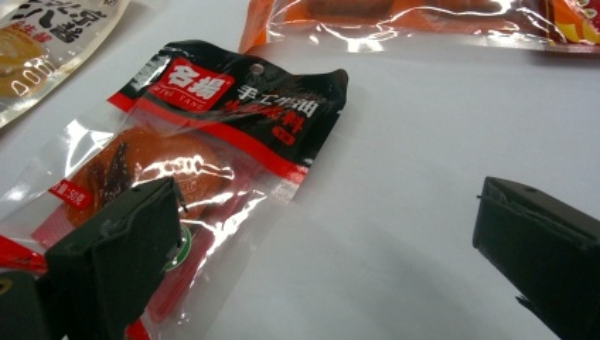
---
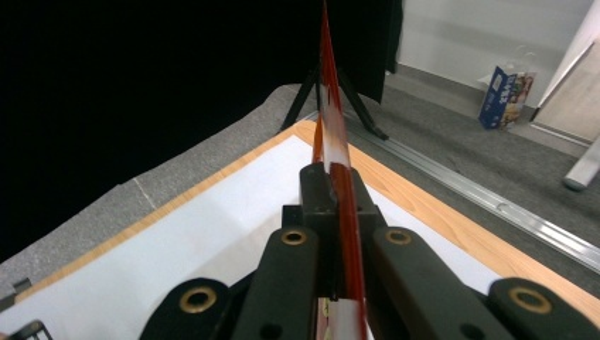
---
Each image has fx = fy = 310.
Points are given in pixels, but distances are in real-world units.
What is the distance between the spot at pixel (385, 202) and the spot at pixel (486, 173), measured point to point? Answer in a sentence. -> It comes to 105.8 cm.
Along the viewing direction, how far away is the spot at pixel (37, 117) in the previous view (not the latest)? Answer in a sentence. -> The camera is 17.5 cm from the spot at pixel (37, 117) in the previous view (not the latest).
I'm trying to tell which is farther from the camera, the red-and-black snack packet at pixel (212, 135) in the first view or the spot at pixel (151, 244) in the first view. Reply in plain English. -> The red-and-black snack packet at pixel (212, 135) in the first view.
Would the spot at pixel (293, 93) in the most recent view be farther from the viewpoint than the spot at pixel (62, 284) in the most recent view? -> Yes
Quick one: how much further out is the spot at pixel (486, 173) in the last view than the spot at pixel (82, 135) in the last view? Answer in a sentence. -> The gap is 32.4 cm.
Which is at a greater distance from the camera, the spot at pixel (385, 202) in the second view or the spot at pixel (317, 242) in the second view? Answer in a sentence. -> The spot at pixel (385, 202) in the second view is farther.
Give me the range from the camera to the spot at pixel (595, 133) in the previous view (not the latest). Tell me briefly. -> Maybe 14.9 cm.
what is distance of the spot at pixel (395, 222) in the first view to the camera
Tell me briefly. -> 13.3 cm.
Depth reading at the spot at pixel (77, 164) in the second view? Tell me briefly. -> 98.8 cm from the camera.
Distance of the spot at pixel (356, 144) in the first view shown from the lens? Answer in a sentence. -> It's about 15.3 cm away.
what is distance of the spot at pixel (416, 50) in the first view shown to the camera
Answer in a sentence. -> It's 18.4 cm away.
